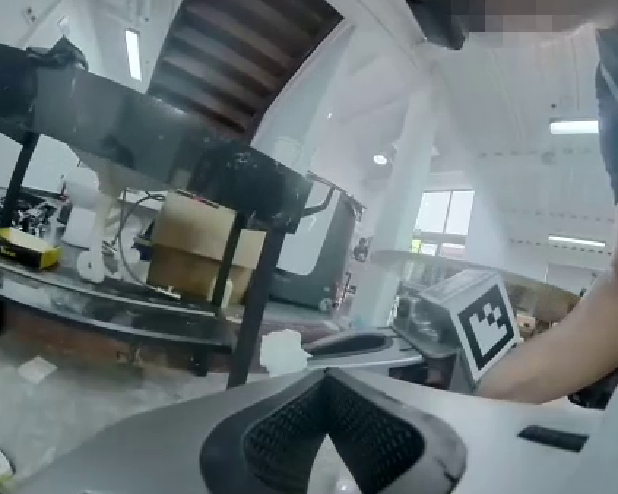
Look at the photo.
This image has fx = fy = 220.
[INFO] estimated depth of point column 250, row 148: 46.7cm
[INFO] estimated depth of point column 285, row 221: 53.6cm
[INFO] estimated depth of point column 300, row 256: 162.4cm
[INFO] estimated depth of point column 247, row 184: 47.5cm
